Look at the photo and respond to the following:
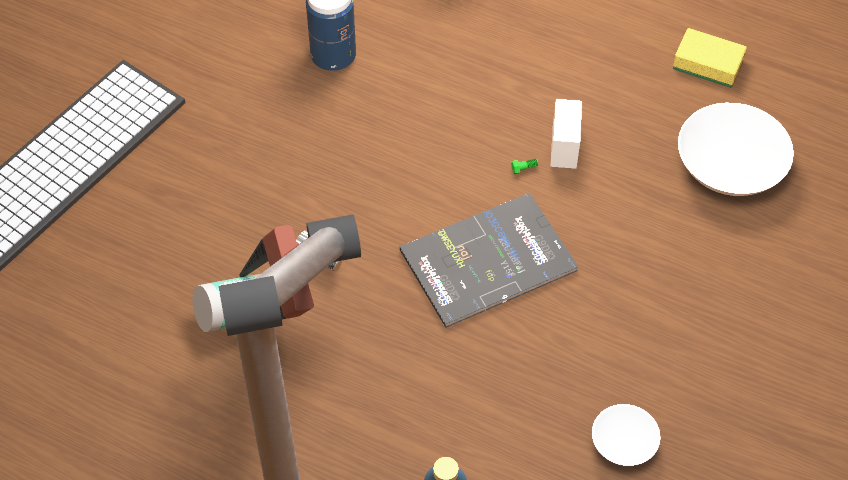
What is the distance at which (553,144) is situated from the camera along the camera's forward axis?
219.3 cm

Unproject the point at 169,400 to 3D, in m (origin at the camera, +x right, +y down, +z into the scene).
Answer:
(-0.343, 0.216, 2.017)

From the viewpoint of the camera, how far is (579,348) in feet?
6.770

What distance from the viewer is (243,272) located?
1.999 meters

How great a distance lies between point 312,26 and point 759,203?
0.718 metres

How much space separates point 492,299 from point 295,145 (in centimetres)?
40.3

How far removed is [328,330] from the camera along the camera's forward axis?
207.9cm

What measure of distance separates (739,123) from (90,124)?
979 millimetres

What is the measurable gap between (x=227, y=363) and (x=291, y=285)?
50.3 centimetres

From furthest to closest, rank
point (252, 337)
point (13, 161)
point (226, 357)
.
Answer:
point (13, 161), point (226, 357), point (252, 337)

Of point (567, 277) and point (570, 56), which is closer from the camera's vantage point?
point (567, 277)

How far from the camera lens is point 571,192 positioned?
2212 millimetres

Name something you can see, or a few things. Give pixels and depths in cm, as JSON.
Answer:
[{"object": "bowl", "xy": [626, 434], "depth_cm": 198.5}, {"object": "box", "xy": [566, 133], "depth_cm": 219.2}]

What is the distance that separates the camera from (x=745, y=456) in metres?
1.972

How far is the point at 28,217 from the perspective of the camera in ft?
7.111

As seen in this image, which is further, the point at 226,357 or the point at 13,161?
the point at 13,161

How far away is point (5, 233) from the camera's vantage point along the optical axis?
214.8 cm

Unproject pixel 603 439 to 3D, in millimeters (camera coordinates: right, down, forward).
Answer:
(237, 264, 1978)
